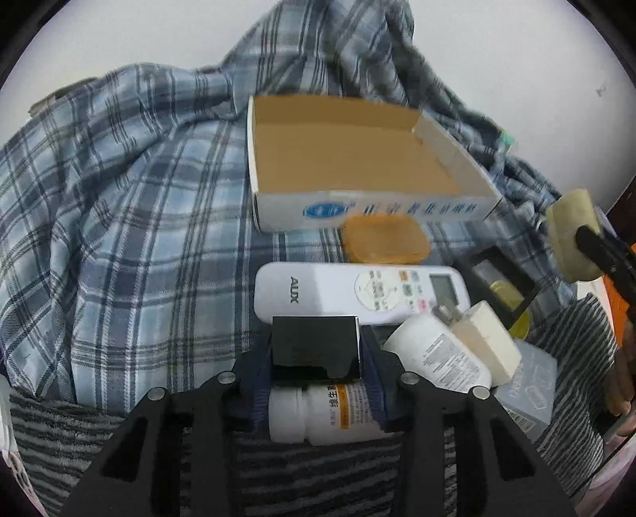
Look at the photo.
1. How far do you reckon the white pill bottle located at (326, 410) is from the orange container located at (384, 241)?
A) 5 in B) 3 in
A
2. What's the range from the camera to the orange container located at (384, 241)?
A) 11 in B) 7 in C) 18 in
B
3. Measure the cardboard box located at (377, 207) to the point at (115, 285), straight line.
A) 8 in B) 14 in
A
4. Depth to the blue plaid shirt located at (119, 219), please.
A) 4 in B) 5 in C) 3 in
B
